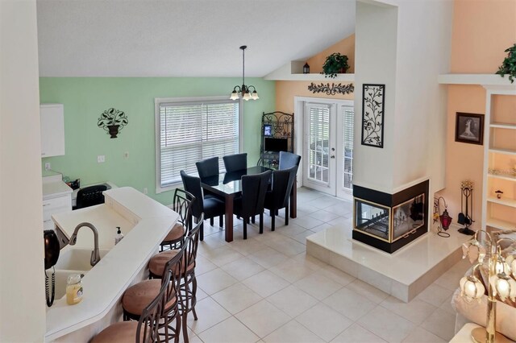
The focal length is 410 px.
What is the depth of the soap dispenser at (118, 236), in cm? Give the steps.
Edges: (117, 226), (115, 245)
Physical span ≈ 15.6 cm
Span in pixels = sqrt((117 - 115)^2 + (245 - 226)^2) = 19 px
Distance = focal length * physical span / span in pixels = 410 * 15.6 / 19 = 336.6 cm
